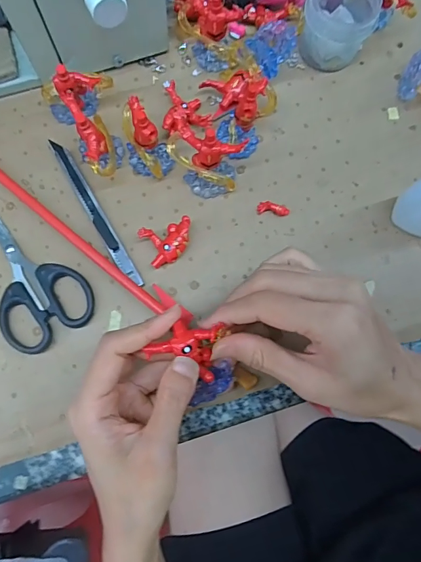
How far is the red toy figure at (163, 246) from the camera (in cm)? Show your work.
Edges: (138, 235), (190, 220)
Physical size across the view ≈ 4.0 cm
Apparent size = sqrt((190 - 138)^2 + (235 - 220)^2) = 54 px
Focal length ≈ 400 px
Distance from the camera = focal length * physical size / apparent size = 400 * 4.0 / 54 = 29.6 cm
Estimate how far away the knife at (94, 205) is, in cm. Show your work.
Edges: (54, 141), (135, 283)
Physical size across the view ≈ 12.3 cm
Apparent size = sqrt((135 - 54)^2 + (283 - 141)^2) = 163 px
Distance from the camera = focal length * physical size / apparent size = 400 * 12.3 / 163 = 30.2 cm
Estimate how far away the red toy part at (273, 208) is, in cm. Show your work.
Edges: (256, 208), (289, 211)
Physical size across the view ≈ 2.5 cm
Apparent size = sqrt((289 - 256)^2 + (211 - 208)^2) = 33 px
Distance from the camera = focal length * physical size / apparent size = 400 * 2.5 / 33 = 30.3 cm
